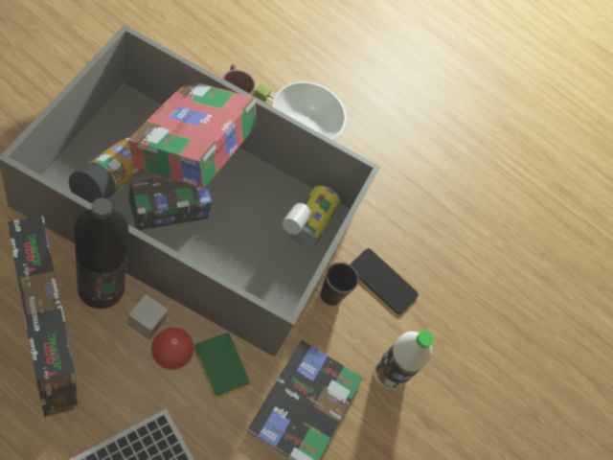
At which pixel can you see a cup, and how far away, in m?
[340, 281], 1.562 m

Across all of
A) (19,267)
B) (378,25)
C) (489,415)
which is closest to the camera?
(19,267)

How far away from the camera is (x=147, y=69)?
5.340 feet

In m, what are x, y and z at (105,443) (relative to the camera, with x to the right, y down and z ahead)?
(-0.345, 0.367, 1.320)

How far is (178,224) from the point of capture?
1567mm

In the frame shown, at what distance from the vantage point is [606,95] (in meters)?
2.057

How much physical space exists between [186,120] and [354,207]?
0.366 metres

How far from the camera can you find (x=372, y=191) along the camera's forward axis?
1725 millimetres

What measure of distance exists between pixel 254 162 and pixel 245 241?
0.649 ft

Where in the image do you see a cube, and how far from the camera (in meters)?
(147, 316), 1.407 meters

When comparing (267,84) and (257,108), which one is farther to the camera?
(267,84)

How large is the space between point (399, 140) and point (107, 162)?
70.8cm

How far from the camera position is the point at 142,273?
4.789 ft

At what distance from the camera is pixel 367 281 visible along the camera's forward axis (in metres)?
1.601

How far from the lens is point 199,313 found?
1.483 meters

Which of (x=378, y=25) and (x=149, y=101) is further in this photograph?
(x=378, y=25)

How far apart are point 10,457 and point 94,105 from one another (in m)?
0.724

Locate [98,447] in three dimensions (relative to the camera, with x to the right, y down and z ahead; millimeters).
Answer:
(-357, 372, 1314)

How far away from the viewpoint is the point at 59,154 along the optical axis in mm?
1579
